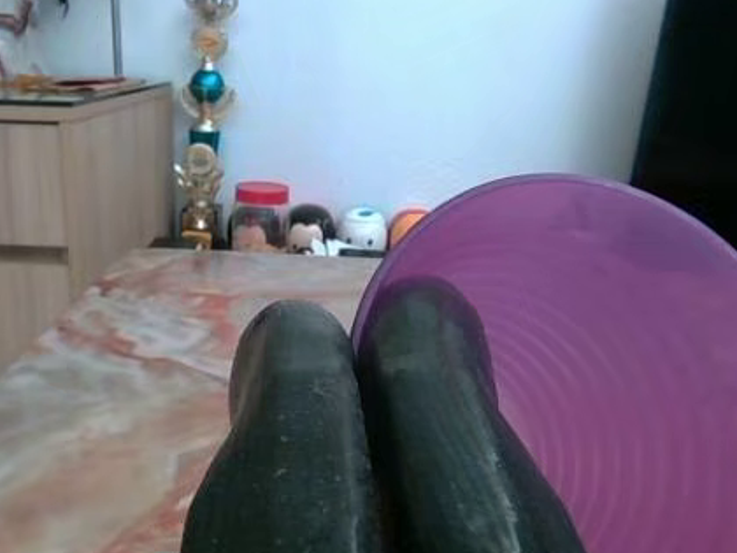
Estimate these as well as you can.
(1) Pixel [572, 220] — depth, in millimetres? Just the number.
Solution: 123
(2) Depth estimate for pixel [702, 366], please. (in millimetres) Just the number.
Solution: 125
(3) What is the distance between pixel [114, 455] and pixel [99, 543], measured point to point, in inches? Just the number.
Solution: 3.3
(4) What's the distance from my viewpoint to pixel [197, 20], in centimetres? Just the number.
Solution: 129.3
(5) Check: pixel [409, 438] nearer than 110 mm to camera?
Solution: yes
